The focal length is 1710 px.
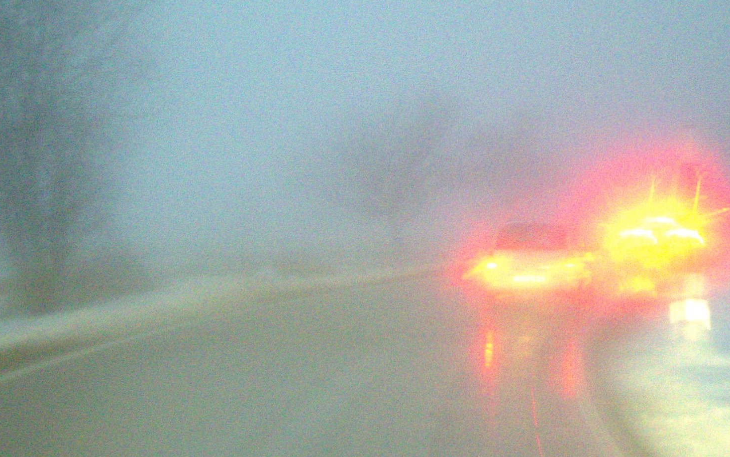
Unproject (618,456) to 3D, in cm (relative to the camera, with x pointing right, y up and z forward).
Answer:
(163, -145, 1094)

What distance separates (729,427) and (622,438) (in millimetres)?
912

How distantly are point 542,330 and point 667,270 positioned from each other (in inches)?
438

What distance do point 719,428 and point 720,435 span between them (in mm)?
111

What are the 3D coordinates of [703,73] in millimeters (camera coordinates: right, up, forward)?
(3076, 1394, 15469)

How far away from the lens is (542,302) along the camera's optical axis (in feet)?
87.0

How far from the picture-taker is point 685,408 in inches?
515

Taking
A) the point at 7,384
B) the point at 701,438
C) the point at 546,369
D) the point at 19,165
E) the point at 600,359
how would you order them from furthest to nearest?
the point at 546,369 → the point at 19,165 → the point at 600,359 → the point at 7,384 → the point at 701,438

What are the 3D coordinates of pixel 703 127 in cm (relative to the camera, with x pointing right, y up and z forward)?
(306, 91, 1538)

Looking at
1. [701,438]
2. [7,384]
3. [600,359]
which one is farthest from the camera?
[600,359]

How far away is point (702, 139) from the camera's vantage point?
15314mm

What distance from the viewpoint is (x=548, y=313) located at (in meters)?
26.5

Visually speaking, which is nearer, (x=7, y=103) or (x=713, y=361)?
(x=713, y=361)

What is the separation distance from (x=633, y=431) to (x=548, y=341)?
14195 millimetres

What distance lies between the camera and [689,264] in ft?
50.8

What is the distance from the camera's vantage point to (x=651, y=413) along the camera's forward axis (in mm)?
13564

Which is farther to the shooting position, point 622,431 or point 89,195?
point 89,195

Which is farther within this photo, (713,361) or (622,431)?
(713,361)

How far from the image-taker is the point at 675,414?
43.4ft

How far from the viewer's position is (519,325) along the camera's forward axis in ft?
87.5

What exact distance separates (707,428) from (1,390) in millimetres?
5885

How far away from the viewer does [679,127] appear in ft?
50.7

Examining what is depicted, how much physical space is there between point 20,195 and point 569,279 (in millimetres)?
8639
